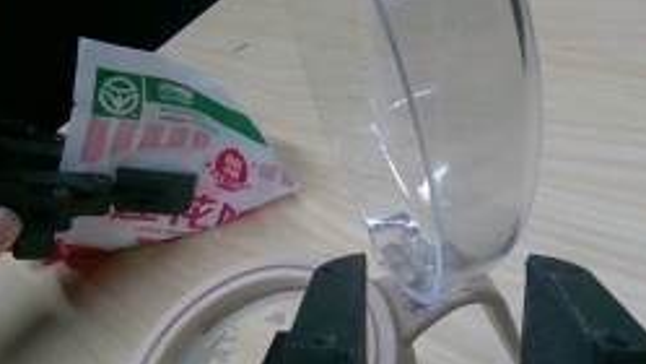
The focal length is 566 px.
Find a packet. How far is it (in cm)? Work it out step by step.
Location: (175, 131)
Opposite edges: (67, 145), (279, 158)
Size in pixels = √((279 - 67)² + (158 - 145)²) = 212 px
Physical size ≈ 10.4 cm
Distance from the camera = focal length · physical size / size in pixels = 566 · 10.4 / 212 = 27.8 cm
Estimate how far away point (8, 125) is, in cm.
27.7
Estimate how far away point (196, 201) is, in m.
0.317
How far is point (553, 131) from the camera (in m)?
0.295
